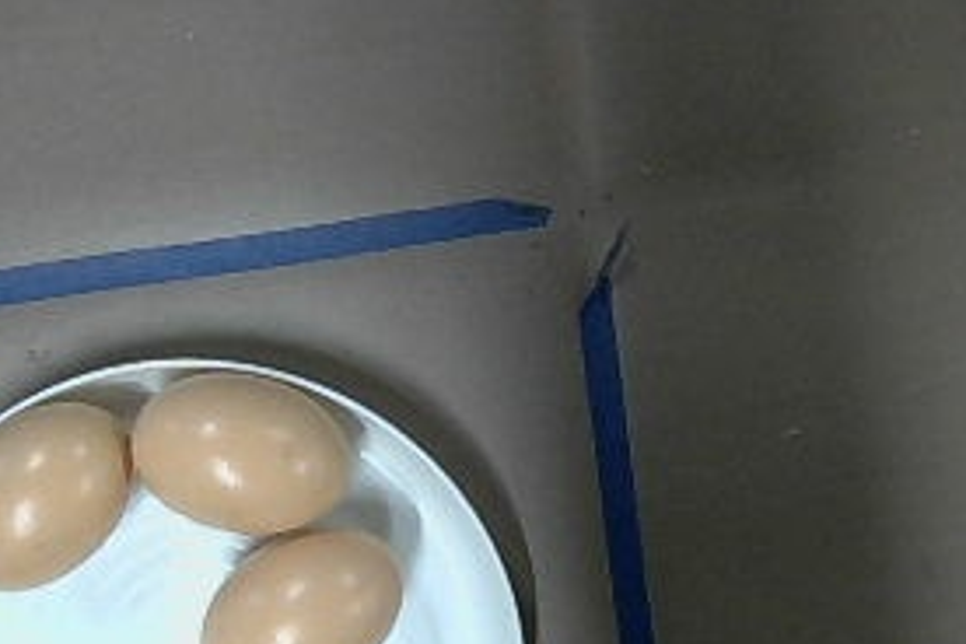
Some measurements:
### How long is the brown egg at x=239, y=453, measured along its longest visible side (mm)?
57

### Tell me the distance from the camera to the brown egg at x=239, y=453. Answer in mm.
421

### gripper aperture needed for the brown egg at x=239, y=453 (mm)?
41

